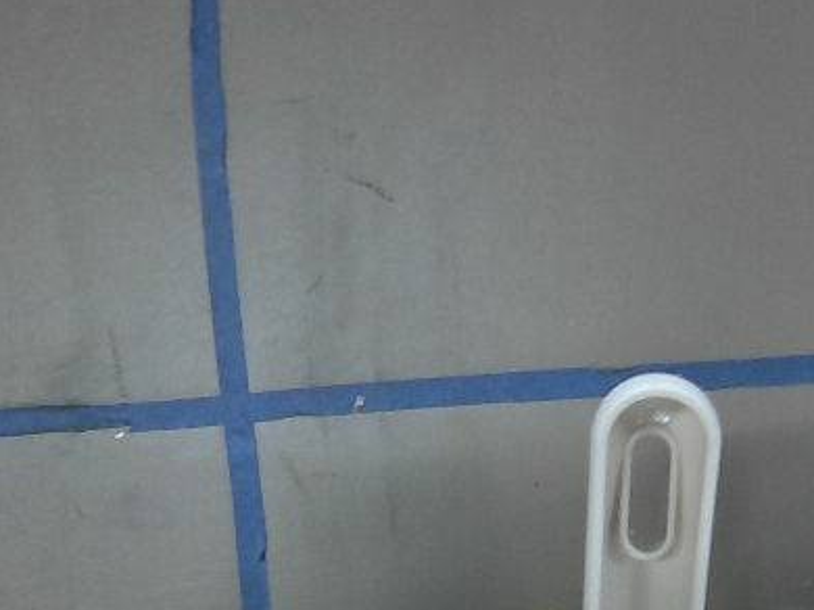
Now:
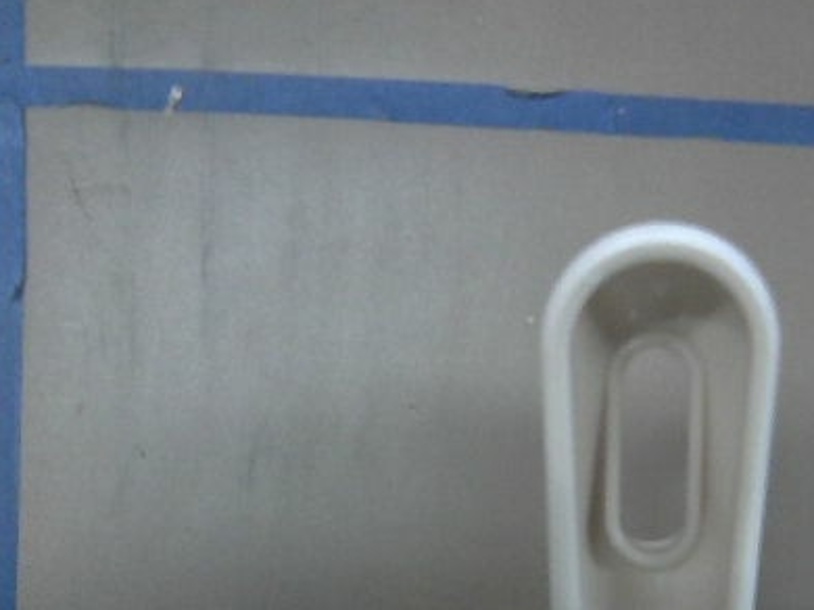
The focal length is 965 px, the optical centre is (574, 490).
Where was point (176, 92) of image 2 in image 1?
[359, 400]
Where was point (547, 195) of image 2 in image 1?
[633, 442]
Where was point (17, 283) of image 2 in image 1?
[261, 549]
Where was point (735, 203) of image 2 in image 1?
[770, 432]
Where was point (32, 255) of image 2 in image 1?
[270, 528]
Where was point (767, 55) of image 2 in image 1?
[780, 322]
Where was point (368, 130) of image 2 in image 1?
[499, 411]
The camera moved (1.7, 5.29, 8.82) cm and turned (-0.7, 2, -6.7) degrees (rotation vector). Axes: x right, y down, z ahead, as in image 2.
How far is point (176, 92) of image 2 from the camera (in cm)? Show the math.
In image 1: (359, 400)
Lens distortion: small
Without the rotation = (359, 400) rotated by (0.7, -2, 6.7) degrees = (336, 361)
Shift in y = 361 - 92 = 269 px
Pixels from centre = 361 - 490 = -129 px
Depth = (focal length * move down - pixels from centre * move ahead) / shift = (965 * 5.29 - (-129) * 8.82) / 269 = (5104.85 - (-1137.78)) / 269 = 6242.63 / 269 = 23.2 cm
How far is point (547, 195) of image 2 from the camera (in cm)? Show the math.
In image 1: (633, 442)
Lens distortion: small
Without the rotation = (633, 442) rotated by (0.7, -2, 6.7) degrees = (605, 436)
Shift in y = 436 - 195 = 241 px
Pixels from centre = 436 - 490 = -54 px
Depth = (focal length * move down - pixels from centre * move ahead) / shift = (965 * 5.29 - (-54) * 8.82) / 241 = (5104.85 - (-476.28)) / 241 = 5581.13 / 241 = 23.2 cm
